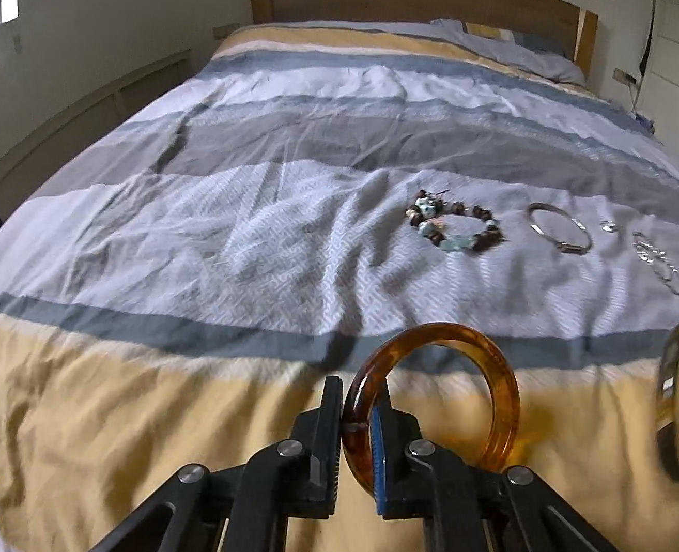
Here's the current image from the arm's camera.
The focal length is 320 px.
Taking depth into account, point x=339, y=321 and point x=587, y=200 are 307 millimetres apart.
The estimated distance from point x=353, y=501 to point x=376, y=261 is 140 millimetres.
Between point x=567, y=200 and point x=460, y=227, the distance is 155 millimetres.
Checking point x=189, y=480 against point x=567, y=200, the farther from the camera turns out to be point x=567, y=200.
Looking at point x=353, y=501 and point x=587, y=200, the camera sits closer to point x=353, y=501.
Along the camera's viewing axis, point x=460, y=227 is 227 millimetres out.
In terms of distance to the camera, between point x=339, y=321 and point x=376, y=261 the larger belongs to point x=376, y=261.
